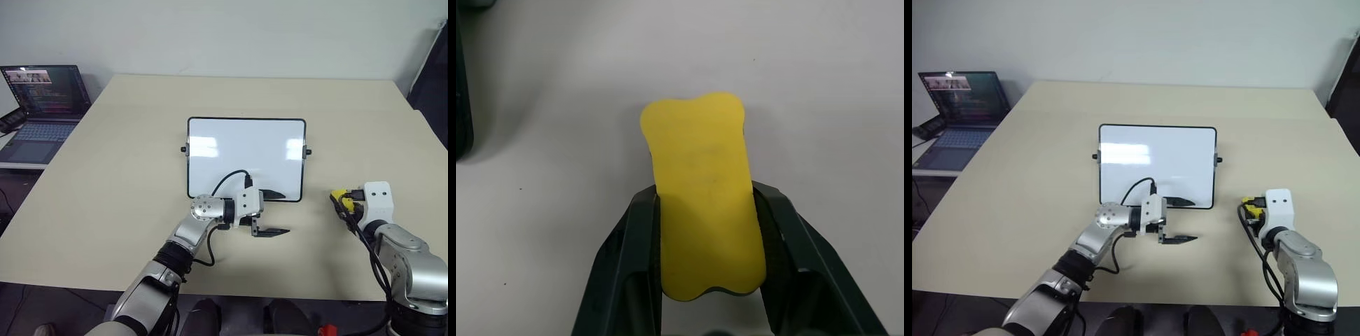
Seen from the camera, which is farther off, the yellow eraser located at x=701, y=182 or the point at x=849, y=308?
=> the yellow eraser located at x=701, y=182
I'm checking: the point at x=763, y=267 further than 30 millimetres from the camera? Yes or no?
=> yes
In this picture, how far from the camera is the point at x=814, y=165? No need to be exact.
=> 109 millimetres
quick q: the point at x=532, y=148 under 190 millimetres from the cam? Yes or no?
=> yes
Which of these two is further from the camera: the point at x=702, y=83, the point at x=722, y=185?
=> the point at x=702, y=83
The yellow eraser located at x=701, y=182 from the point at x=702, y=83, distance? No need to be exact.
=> 52 millimetres
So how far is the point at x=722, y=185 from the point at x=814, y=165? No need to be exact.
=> 45 millimetres
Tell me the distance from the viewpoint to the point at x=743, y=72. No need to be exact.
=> 122 millimetres
